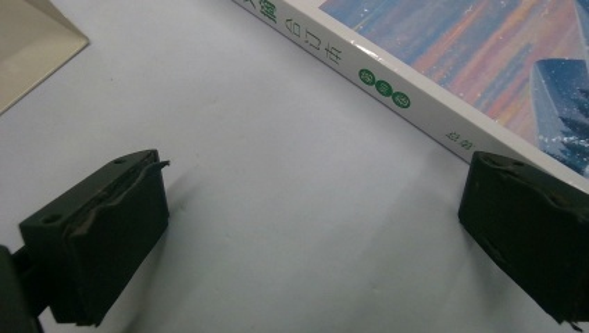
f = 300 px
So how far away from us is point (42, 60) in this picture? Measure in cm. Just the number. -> 11.9
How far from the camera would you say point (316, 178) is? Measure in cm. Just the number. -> 10.1
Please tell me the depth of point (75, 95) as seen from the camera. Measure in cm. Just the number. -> 11.3
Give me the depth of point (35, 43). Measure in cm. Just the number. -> 12.2
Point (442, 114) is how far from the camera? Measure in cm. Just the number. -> 9.6
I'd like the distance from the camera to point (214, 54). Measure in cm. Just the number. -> 12.1
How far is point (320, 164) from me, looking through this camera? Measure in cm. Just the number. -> 10.3
